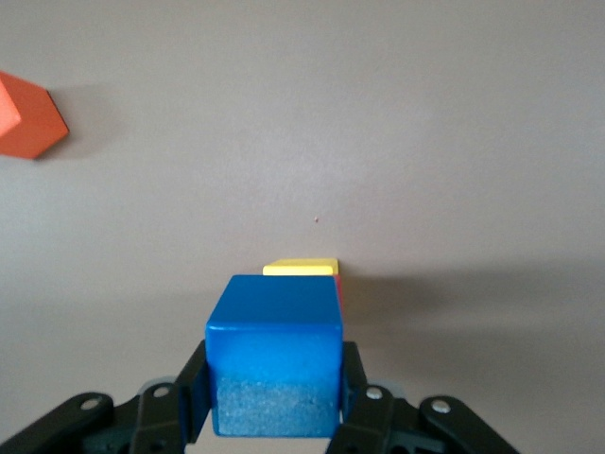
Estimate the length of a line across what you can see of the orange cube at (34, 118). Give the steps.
Actual size ≈ 6.5 cm
Edge pixels: (34, 84), (34, 158)
Size in pixels = 158 - 84 = 74 px
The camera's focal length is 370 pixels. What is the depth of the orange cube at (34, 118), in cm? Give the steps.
Depth = focal length · actual size / size in pixels = 370 · 6.5 / 74 = 32.5 cm
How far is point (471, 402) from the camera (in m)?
0.284
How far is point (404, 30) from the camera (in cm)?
28.4
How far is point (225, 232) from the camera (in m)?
0.315
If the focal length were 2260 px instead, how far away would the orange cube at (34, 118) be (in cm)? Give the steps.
Depth = focal length · actual size / size in pixels = 2260 · 6.5 / 74 = 198.5 cm
